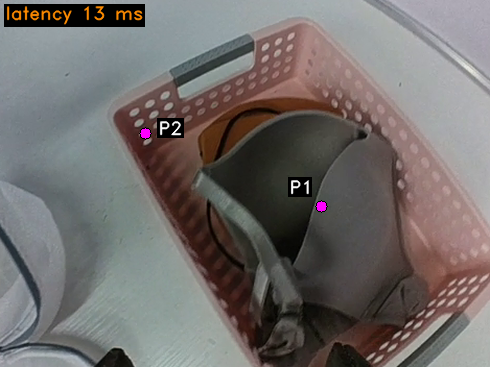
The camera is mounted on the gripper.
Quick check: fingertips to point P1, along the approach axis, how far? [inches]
5.7 inches
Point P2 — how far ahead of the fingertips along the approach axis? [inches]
9.5 inches
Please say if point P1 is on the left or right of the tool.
right
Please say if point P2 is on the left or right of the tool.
left
